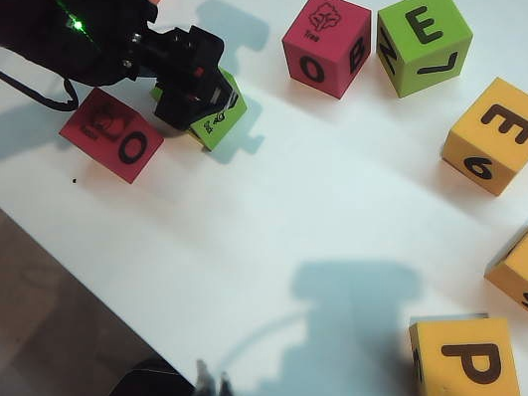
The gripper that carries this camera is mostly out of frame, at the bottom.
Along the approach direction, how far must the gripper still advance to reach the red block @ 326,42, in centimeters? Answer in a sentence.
In the gripper's forward direction, the gap from the tips to the red block @ 326,42 measures 30.0 centimeters.
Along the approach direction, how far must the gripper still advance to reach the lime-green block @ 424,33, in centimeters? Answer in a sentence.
In the gripper's forward direction, the gap from the tips to the lime-green block @ 424,33 measures 29.1 centimeters.
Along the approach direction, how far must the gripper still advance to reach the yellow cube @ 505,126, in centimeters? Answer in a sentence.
In the gripper's forward direction, the gap from the tips to the yellow cube @ 505,126 measures 22.4 centimeters.
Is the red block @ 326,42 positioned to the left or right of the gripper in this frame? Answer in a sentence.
Horizontally, the red block @ 326,42 is offset from the gripper to the right.
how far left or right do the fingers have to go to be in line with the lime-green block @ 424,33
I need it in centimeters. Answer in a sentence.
The left/right displacement of the lime-green block @ 424,33 relative to the tool tip is 12.3 centimeters to the right.
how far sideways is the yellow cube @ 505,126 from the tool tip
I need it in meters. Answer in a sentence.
To line the gripper up with the yellow cube @ 505,126, it needs to move 0.166 meters to the right.
